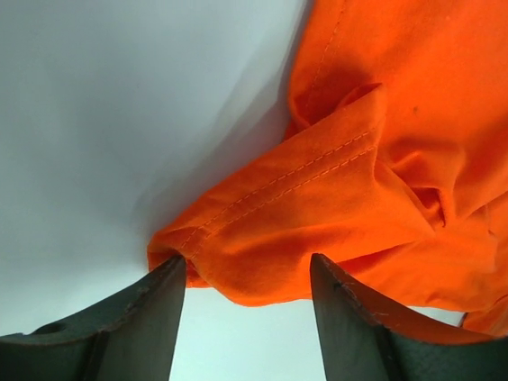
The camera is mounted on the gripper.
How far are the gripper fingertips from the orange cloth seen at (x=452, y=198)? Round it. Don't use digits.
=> Five inches
